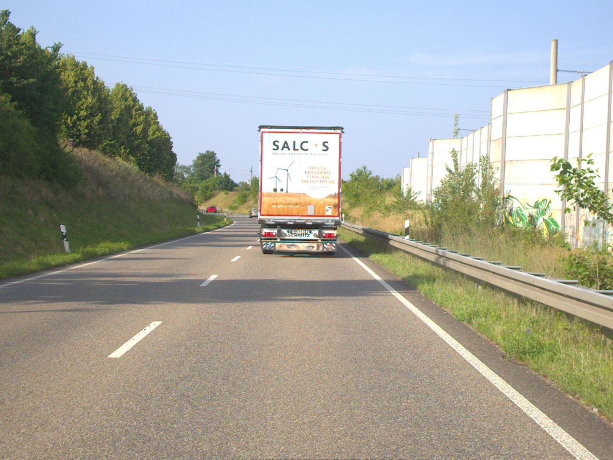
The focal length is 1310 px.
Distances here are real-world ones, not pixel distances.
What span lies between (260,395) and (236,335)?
16.3ft

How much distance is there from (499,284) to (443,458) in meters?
13.7

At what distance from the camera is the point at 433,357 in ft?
44.4

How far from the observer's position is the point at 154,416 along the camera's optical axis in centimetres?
958

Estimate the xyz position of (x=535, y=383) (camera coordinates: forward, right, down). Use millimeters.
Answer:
(11359, 1986, 1325)

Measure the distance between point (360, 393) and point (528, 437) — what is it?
221 centimetres

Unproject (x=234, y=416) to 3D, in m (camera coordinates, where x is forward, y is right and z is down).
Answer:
(9.64, -0.53, 1.36)

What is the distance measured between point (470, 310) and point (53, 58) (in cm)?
4930

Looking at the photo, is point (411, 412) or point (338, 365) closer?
point (411, 412)

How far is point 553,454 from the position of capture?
26.9ft

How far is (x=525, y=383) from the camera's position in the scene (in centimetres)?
1137

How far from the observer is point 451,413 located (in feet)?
32.4

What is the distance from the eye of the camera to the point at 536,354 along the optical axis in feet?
41.9

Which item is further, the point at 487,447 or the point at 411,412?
the point at 411,412

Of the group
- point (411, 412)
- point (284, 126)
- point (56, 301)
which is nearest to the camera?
point (411, 412)

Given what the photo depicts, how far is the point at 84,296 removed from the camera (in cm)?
2176

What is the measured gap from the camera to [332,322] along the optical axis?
17.4 m

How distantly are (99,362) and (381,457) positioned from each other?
5.31 meters

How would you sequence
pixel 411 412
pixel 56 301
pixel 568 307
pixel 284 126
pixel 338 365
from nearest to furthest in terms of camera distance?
pixel 411 412 → pixel 338 365 → pixel 568 307 → pixel 56 301 → pixel 284 126

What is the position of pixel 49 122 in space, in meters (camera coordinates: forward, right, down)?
(65.84, -12.89, -5.34)

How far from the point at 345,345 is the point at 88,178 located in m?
53.0

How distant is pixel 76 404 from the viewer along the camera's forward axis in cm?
1005

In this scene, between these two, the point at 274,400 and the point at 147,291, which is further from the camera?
the point at 147,291
